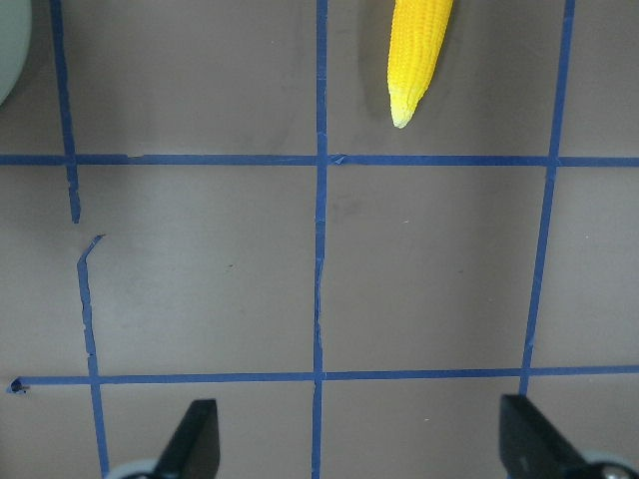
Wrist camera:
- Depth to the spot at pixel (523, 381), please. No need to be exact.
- Relative to the camera, the spot at pixel (523, 381) sits at a depth of 540 millimetres.
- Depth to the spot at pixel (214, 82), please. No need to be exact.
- Relative to the camera, the spot at pixel (214, 82) sits at a depth of 444 millimetres.
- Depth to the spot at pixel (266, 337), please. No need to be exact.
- Relative to the camera, the spot at pixel (266, 337) sits at a depth of 510 millimetres.
